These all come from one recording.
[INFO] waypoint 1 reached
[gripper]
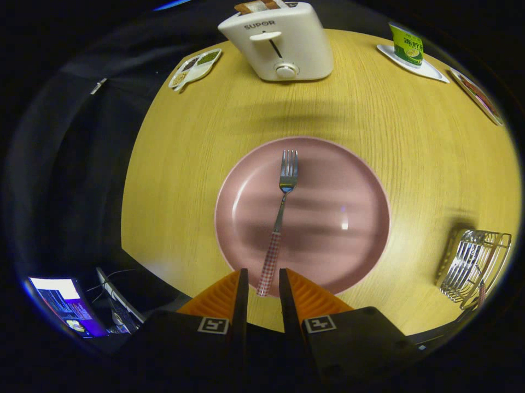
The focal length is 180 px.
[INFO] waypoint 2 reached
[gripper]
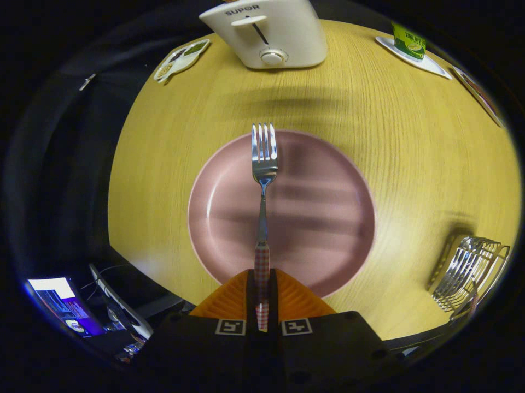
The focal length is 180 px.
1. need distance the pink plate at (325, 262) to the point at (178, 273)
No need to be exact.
23 centimeters
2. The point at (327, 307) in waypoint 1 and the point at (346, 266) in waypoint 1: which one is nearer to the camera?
the point at (327, 307) in waypoint 1
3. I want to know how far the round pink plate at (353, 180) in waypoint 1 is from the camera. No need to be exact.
18 centimeters
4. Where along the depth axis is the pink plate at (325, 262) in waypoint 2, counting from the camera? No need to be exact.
17 centimeters
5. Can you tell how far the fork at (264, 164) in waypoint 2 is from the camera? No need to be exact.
18 centimeters
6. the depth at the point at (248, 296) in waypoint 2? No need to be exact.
10 centimeters
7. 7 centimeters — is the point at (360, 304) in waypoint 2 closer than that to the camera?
no
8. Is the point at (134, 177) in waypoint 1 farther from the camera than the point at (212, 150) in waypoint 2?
yes
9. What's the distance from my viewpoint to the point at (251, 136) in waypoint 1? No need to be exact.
25 centimeters
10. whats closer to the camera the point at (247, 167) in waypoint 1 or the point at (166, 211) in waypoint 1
the point at (247, 167) in waypoint 1
